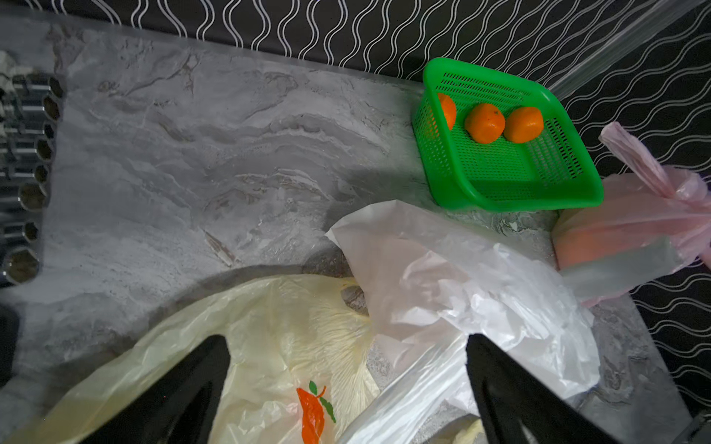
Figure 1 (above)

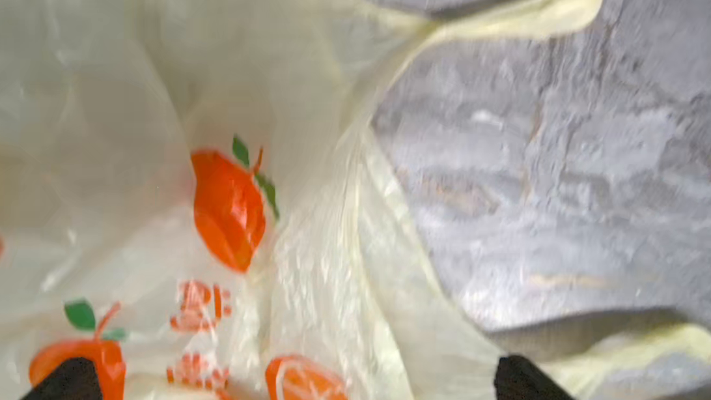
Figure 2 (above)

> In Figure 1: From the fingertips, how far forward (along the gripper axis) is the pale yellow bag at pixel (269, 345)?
10.6 cm
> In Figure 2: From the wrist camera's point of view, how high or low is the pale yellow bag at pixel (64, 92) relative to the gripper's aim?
up: 1.6 cm
